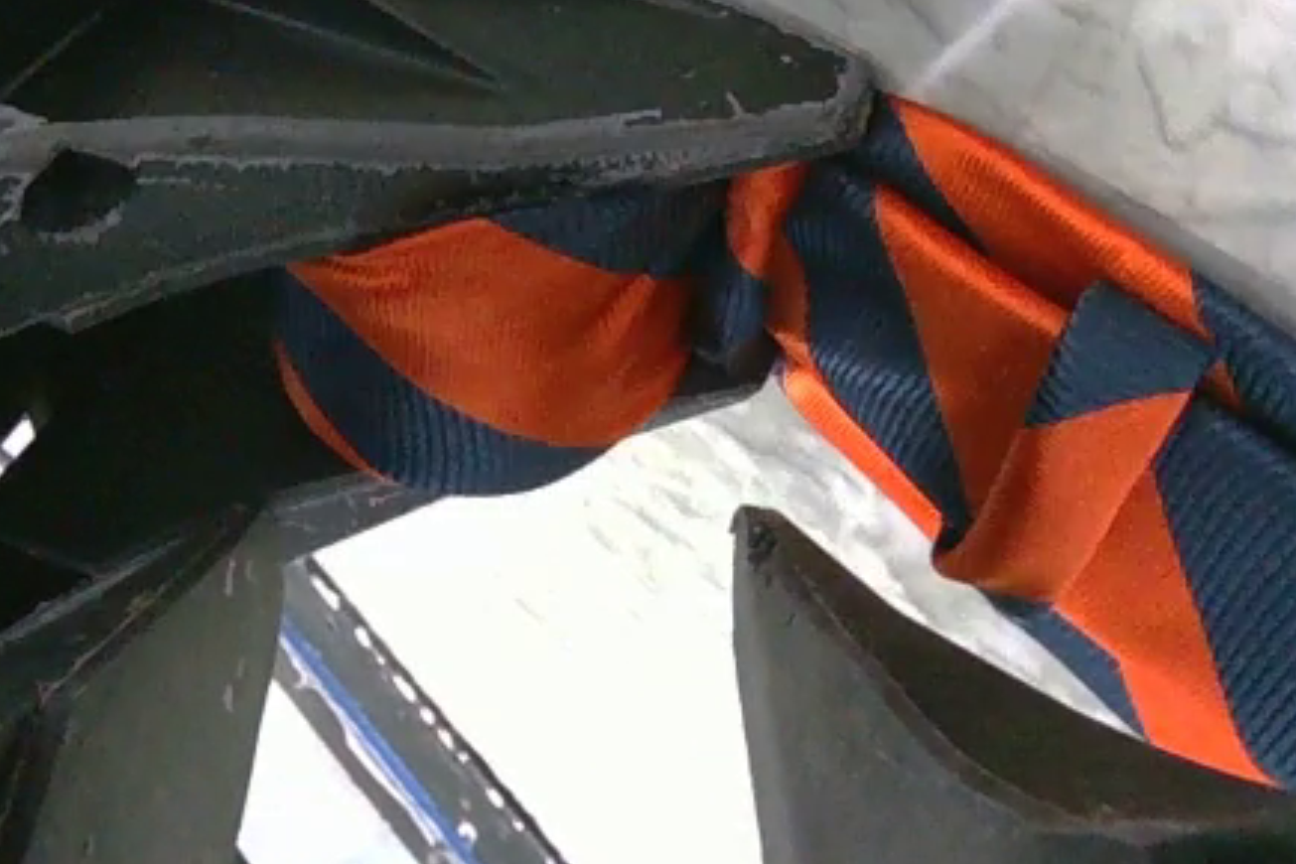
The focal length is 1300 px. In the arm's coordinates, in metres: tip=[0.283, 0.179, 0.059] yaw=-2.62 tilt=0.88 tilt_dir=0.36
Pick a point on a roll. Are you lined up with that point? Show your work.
Roll: pixel (543, 332)
Going straight down, the gripper lands at: (794, 346)
Offset right in the image ≈ -0.002 m
Offset up in the image ≈ 0.024 m
Image right, in the arm's axes = (cos(yaw), sin(yaw)) = (cos(-2.62), sin(-2.62)) = (-0.867, -0.498)
Image up, in the arm's axes = (-sin(yaw), cos(yaw)) = (0.498, -0.867)
Move = offset right × image right + offset up × image up = -0.002 × (-0.867, -0.498) + 0.024 × (0.498, -0.867) = (0.014, -0.020) m
New position = tip + move = (0.283, 0.179) + (0.014, -0.020) = (0.297, 0.159) m
Distance to move = √(0.014² + (-0.020)²) = 0.024 m
Lined up (within 0.02 m)? 0.024 ≥ 0.02, so no
